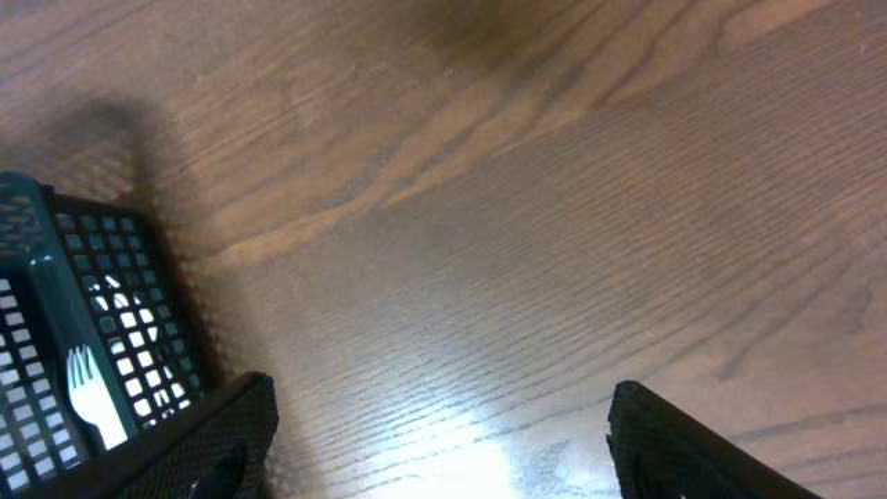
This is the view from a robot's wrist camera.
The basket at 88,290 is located 22.7cm from the end effector's fingertips.
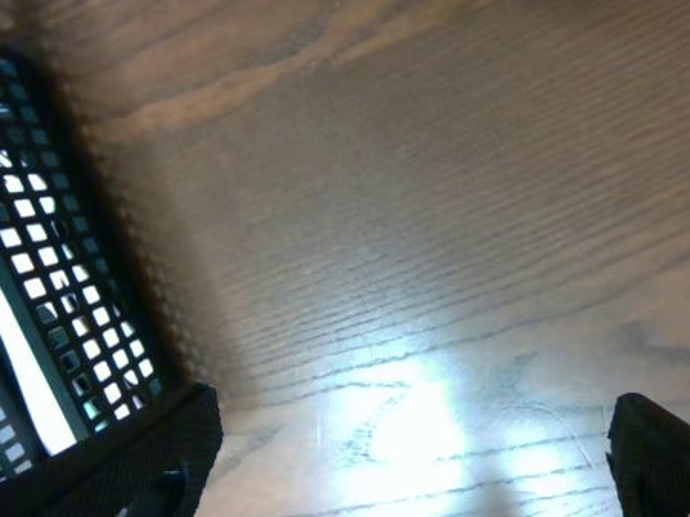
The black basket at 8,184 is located 23.2cm from the end effector's fingertips.
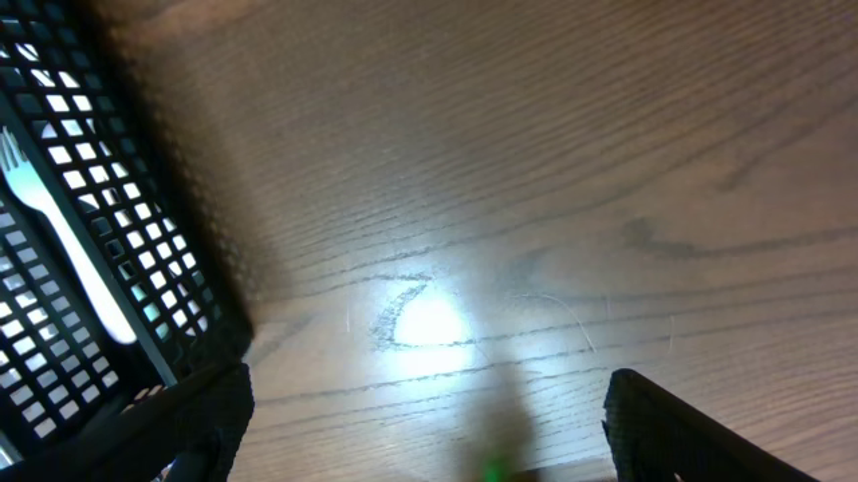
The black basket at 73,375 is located 29.7cm from the end effector's fingertips.
